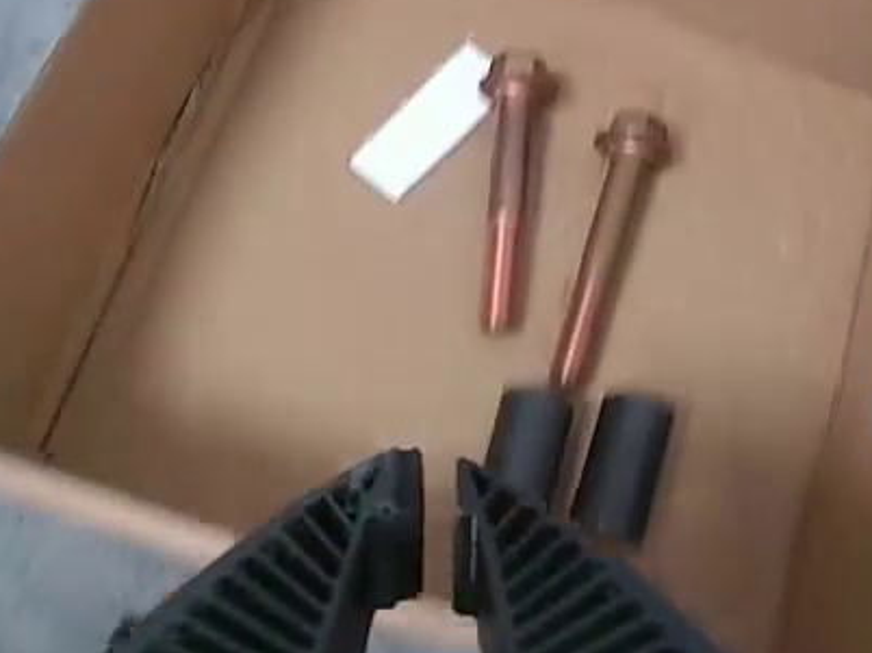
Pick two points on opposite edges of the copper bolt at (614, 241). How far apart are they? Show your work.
Physical span ≈ 6.8 cm
Opposite edges: (589, 372), (639, 112)
Span in pixels = √((639 - 589)² + (372 - 112)²) = 265 px
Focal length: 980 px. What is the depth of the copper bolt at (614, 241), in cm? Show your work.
Distance from the camera = focal length × physical span / span in pixels = 980 × 6.8 / 265 = 25.1 cm
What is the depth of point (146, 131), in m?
0.239
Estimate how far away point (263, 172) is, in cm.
25.8
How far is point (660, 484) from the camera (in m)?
0.240
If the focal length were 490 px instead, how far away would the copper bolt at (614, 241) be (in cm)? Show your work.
Distance from the camera = focal length × physical span / span in pixels = 490 × 6.8 / 265 = 12.6 cm
